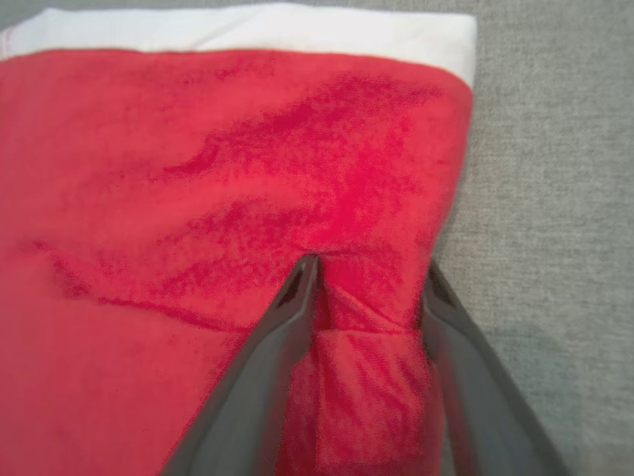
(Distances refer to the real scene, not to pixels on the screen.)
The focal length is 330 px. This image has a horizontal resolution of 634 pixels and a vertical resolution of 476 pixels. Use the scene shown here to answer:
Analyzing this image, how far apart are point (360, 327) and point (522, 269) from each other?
5.0 cm

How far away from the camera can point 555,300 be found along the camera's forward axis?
0.083 meters

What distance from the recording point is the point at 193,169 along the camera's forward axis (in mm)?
129

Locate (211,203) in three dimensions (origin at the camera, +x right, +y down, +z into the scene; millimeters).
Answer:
(-38, -12, 121)

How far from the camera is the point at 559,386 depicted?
0.079 meters

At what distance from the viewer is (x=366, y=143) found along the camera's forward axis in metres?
0.110

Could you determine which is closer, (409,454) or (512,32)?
(409,454)

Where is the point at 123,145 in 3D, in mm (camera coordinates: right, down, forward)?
(-76, -36, 134)

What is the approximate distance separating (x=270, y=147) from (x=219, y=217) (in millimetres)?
32

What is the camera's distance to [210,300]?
0.372 feet

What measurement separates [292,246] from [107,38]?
0.484ft

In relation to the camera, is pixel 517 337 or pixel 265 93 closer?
pixel 517 337

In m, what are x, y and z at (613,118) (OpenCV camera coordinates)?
(0.090, -0.036, 0.087)

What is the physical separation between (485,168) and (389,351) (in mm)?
63

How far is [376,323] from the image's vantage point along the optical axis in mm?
93

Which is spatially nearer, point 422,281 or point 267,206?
point 422,281

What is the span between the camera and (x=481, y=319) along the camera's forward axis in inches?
3.47

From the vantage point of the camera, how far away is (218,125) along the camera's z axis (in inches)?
5.09

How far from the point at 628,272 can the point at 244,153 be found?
12.8cm

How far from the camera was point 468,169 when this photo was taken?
0.323 ft

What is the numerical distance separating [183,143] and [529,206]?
0.410ft
